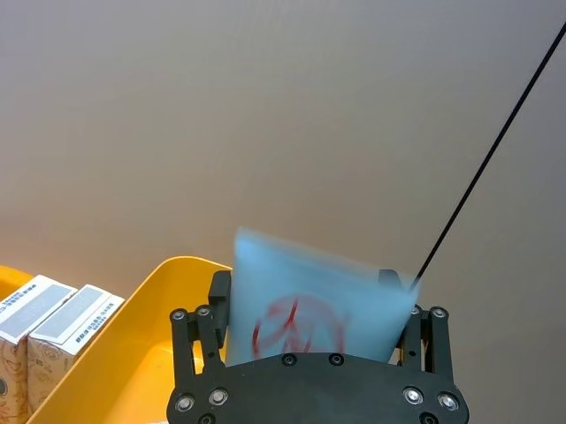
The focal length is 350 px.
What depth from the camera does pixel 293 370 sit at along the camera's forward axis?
115 millimetres

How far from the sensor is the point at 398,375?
4.39 inches

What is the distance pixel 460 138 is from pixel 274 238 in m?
0.18

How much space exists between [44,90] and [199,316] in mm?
272

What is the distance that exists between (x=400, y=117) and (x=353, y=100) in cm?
3.9

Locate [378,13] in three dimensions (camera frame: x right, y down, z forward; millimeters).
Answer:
(68, -143, 248)

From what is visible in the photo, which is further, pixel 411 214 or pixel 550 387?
pixel 550 387

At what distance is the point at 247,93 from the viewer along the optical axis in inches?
10.99

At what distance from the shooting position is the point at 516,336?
34.1 centimetres

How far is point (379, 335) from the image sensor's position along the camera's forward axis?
0.439 ft

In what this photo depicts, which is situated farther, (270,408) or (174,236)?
(174,236)

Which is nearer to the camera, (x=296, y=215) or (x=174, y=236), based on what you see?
(x=296, y=215)

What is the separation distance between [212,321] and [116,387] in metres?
0.21

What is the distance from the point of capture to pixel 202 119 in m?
0.29

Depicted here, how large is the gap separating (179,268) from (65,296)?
0.324 feet

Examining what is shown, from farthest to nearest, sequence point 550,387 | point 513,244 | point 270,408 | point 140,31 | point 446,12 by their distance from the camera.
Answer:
point 550,387 → point 513,244 → point 140,31 → point 446,12 → point 270,408

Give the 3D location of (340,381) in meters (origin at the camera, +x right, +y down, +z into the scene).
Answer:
(0.018, 0.054, 0.111)

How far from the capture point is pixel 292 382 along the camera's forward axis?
0.11 m

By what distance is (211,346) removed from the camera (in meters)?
0.14

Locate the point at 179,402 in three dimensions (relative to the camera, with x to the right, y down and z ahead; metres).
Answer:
(-0.033, 0.060, 0.108)

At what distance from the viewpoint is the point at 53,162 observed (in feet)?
1.05

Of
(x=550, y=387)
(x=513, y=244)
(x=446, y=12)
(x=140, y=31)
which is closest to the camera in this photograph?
(x=446, y=12)

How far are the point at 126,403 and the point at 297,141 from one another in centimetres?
27.9
